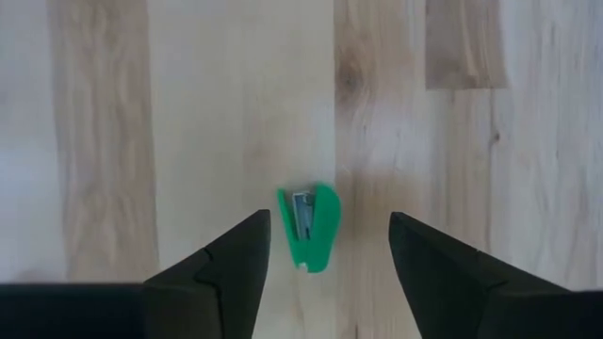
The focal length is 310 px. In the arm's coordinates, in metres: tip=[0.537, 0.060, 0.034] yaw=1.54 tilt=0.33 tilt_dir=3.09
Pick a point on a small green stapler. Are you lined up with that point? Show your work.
Small green stapler: pixel (310, 226)
Where the gripper would land: (325, 211)
Gap right in the image ≈ -0.007 m
Gap up in the image ≈ -0.006 m
Image right, in the arm's axes = (cos(yaw), sin(yaw)) = (cos(1.54), sin(1.54)) = (0.031, 1.000)
Image up, in the arm's axes = (-sin(yaw), cos(yaw)) = (-1.000, 0.031)
Move = gap right * image right + gap up * image up = -0.007 * (0.031, 1.000) + (-0.006) * (-1.000, 0.031) = (0.006, -0.007) m
New position = tip + move = (0.537, 0.060) + (0.006, -0.007) = (0.543, 0.053) m
Length of the move = sqrt(0.006^2 + (-0.007)^2) = 0.009 m
Lined up (within 0.02 m)? 0.009 < 0.02, so yes
